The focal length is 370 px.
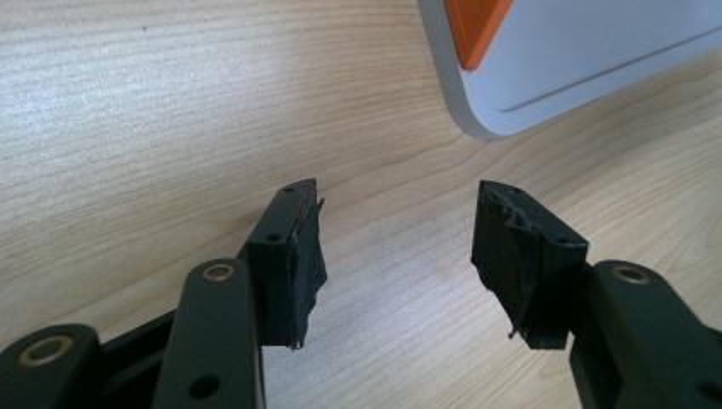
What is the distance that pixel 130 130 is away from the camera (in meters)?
0.10

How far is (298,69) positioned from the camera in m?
0.12

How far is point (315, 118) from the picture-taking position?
12.8 centimetres

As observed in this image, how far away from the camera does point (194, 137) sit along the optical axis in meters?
0.11

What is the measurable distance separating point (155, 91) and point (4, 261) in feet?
0.19

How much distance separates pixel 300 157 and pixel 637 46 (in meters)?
0.19

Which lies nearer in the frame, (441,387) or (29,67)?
(29,67)

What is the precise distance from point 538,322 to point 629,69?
0.17 metres

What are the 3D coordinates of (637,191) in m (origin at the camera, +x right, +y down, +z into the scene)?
(0.162, -0.008, 0.215)

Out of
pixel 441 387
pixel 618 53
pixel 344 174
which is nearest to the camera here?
pixel 344 174

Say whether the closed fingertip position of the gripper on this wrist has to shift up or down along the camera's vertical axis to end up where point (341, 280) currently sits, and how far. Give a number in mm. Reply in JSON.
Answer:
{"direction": "down", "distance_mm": 26}

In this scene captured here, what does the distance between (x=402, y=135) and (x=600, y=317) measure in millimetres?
95

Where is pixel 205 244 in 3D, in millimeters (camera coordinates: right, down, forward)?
(-48, 12, 115)

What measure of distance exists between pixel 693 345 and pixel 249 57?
0.12 m

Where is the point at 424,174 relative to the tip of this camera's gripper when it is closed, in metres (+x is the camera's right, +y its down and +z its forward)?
(0.016, -0.014, 0.037)

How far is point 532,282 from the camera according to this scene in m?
0.08

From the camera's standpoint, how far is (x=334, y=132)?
13.1cm

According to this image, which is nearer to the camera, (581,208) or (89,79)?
(89,79)

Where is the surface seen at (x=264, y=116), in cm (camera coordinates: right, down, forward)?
(-3.1, -2.9, 12.0)

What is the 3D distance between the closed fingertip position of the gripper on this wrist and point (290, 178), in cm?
3.8

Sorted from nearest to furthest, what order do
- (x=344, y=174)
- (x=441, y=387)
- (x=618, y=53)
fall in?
(x=344, y=174) < (x=441, y=387) < (x=618, y=53)

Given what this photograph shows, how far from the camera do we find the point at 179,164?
4.34 inches

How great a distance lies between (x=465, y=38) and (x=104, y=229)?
0.13 m

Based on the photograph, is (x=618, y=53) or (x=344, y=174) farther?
(x=618, y=53)

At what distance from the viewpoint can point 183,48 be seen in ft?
0.36

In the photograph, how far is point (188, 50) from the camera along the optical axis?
0.11 metres

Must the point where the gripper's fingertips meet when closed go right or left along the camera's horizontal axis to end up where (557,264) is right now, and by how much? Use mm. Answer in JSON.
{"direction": "right", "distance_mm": 29}
